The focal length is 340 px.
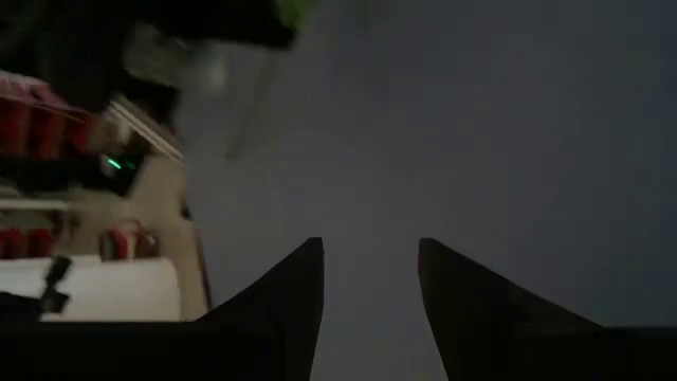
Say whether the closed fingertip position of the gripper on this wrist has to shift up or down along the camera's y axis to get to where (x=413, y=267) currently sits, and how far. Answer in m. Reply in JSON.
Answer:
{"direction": "down", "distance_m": 0.024}

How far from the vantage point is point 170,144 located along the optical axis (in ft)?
1.504

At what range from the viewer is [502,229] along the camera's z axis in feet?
0.523

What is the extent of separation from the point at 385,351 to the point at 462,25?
188 millimetres

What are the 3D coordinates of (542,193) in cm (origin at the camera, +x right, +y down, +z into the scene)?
(8.7, 0.1, 14.8)

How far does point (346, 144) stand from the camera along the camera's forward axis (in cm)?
23.7

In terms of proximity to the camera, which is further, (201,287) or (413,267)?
(201,287)

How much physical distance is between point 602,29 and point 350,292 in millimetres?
188

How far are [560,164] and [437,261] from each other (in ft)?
0.304

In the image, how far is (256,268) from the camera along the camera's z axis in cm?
31.2

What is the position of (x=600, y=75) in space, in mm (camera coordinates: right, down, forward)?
(103, -46, 135)

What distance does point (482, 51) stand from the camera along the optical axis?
0.558ft

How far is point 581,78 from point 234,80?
0.315 meters

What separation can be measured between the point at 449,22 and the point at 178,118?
410 mm

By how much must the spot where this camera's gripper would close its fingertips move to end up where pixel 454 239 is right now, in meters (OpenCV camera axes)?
(0.047, 0.006, 0.067)

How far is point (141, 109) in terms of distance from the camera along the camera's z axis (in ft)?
1.516

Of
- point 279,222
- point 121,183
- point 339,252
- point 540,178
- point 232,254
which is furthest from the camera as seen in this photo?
point 121,183

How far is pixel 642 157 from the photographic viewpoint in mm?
125

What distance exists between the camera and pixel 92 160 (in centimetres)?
59.8

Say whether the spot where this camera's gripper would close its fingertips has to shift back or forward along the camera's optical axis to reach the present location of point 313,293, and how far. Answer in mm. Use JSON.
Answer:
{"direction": "back", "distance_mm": 26}

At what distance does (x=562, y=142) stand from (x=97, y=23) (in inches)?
7.88

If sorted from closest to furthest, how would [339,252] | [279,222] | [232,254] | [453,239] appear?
[453,239] < [339,252] < [279,222] < [232,254]

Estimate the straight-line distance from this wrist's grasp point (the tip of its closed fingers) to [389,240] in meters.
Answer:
0.099

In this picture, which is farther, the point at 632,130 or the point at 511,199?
the point at 511,199

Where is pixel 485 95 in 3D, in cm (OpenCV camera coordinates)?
(7.1, -4.7, 16.9)

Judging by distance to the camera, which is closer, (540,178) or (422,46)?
(540,178)

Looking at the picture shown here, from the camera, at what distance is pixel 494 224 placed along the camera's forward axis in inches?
6.39
